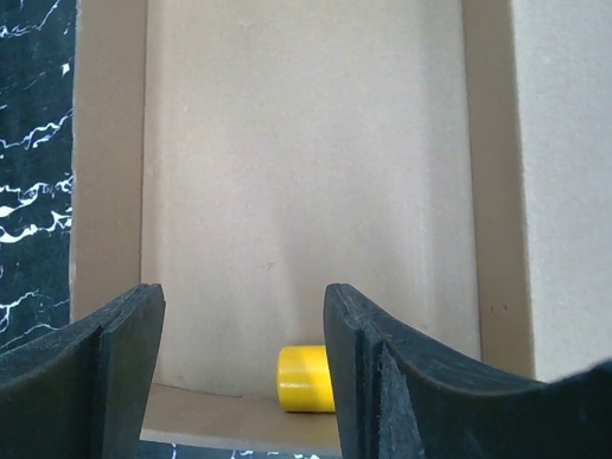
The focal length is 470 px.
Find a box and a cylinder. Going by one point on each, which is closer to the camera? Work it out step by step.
Box: at (273, 147), depth: about 25.2 cm
Cylinder: at (305, 390), depth: about 21.0 cm
Depths: 21.0 < 25.2
Closer to the camera: cylinder
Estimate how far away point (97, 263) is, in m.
0.23
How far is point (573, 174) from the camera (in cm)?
16.6
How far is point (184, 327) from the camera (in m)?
0.26
